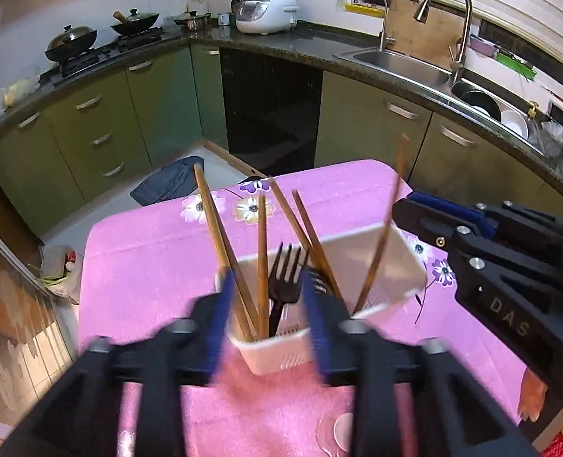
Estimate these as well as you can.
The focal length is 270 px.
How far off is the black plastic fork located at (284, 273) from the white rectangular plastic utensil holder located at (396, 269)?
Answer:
3.7 inches.
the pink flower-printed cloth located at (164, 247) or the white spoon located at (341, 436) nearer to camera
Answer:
The white spoon.
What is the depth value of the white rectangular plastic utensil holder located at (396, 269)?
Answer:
8.2 inches.
